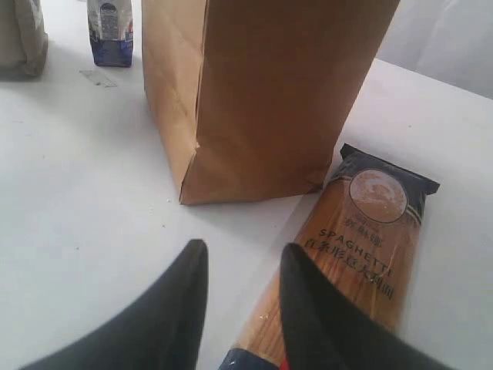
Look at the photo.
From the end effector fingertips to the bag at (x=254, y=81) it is 165 millimeters.
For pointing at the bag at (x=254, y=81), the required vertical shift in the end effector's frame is up.
